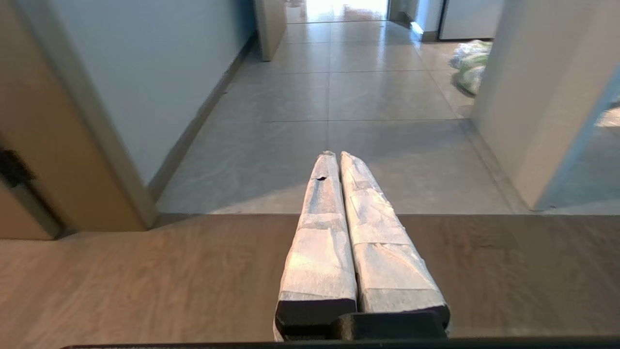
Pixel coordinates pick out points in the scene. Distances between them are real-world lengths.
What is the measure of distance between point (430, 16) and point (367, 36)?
482 millimetres

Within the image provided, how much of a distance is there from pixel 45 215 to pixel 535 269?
142.2 cm

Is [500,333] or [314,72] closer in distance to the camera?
[500,333]

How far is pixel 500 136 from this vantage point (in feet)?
3.899

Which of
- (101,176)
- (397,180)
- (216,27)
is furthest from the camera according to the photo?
(216,27)

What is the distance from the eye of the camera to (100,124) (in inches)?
31.35

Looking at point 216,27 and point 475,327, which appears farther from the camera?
point 216,27

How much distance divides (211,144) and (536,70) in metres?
1.225

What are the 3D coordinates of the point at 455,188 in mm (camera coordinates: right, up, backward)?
(506, -31, -1099)

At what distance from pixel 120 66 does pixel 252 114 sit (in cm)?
70.9

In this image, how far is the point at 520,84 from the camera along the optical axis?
1053 mm

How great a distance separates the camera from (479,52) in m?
1.830

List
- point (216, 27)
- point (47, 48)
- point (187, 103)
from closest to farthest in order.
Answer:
1. point (47, 48)
2. point (187, 103)
3. point (216, 27)

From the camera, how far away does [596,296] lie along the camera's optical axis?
77.8cm

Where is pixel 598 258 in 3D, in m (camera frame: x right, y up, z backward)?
(0.789, -0.217, -0.861)

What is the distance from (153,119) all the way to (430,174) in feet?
3.341

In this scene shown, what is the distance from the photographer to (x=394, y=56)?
2.136 metres

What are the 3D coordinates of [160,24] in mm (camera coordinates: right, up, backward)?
(-551, 565, -1151)

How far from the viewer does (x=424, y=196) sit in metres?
1.076

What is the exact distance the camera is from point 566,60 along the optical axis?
848mm

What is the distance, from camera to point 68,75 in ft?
2.316

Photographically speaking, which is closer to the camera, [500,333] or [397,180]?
[500,333]

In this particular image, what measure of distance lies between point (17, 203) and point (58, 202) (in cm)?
8.9
